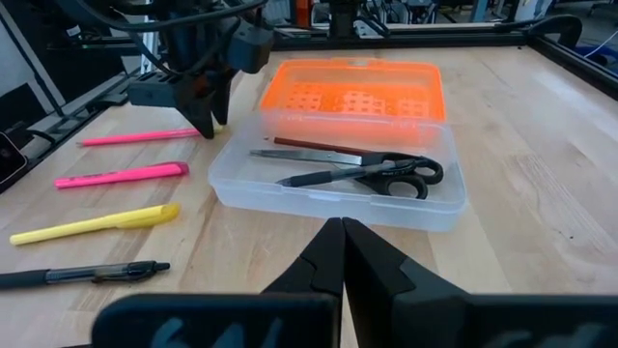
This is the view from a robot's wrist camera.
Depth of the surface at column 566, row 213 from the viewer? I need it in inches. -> 10.2
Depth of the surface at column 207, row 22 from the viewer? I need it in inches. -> 11.2
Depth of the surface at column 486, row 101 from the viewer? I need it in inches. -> 16.6
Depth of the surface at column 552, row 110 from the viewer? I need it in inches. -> 15.5
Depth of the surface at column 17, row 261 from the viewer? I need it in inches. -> 9.8
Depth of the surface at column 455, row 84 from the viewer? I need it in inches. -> 18.4
